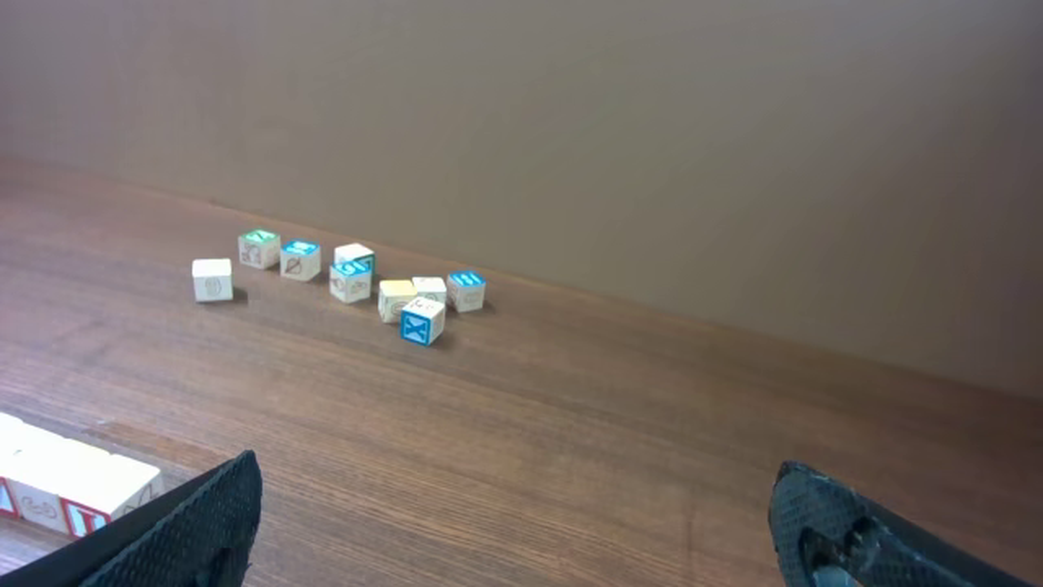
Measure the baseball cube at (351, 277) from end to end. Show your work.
True span ≈ 4.0 cm
Edges: (351, 261), (351, 302)
Span in pixels = 302 − 261 = 41 px
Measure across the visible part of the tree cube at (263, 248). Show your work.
True span ≈ 4.1 cm
Edges: (238, 248), (279, 248)
Span in pixels = 279 − 238 = 41 px
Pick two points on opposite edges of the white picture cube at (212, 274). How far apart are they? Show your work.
True span ≈ 3.7 cm
Edges: (212, 260), (212, 300)
Span in pixels = 300 − 260 = 40 px
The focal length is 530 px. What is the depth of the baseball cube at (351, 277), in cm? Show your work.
Distance from the camera = focal length × true span ÷ span in pixels = 530 × 4.0 ÷ 41 = 51.7 cm
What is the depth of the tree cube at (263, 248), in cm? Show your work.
Distance from the camera = focal length × true span ÷ span in pixels = 530 × 4.1 ÷ 41 = 53.0 cm
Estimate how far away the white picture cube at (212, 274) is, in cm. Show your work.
Distance from the camera = focal length × true span ÷ span in pixels = 530 × 3.7 ÷ 40 = 49.0 cm
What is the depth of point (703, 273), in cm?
60.3
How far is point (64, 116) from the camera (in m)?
0.695
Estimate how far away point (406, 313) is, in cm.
47.2
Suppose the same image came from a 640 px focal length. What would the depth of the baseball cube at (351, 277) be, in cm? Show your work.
Distance from the camera = focal length × true span ÷ span in pixels = 640 × 4.0 ÷ 41 = 62.4 cm
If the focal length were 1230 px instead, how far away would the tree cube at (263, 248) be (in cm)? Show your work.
Distance from the camera = focal length × true span ÷ span in pixels = 1230 × 4.1 ÷ 41 = 123.0 cm
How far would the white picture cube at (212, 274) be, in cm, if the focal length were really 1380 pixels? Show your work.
Distance from the camera = focal length × true span ÷ span in pixels = 1380 × 3.7 ÷ 40 = 127.7 cm
